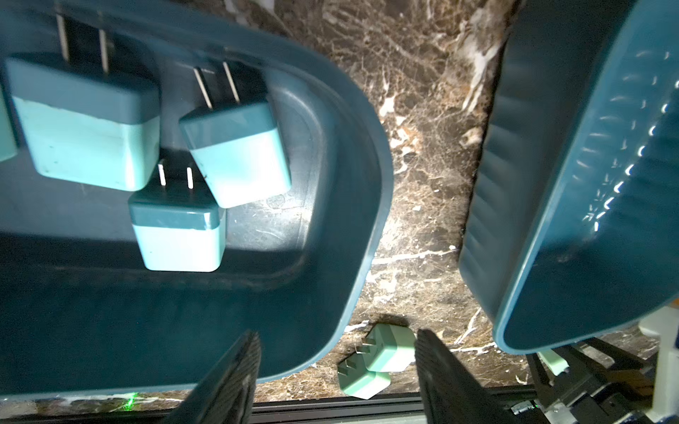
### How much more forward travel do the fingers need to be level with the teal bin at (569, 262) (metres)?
0.120 metres

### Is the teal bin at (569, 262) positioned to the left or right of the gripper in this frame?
right

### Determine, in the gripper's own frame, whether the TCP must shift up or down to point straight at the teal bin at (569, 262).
down

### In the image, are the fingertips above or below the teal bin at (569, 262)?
below

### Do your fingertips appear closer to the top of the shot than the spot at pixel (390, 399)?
yes

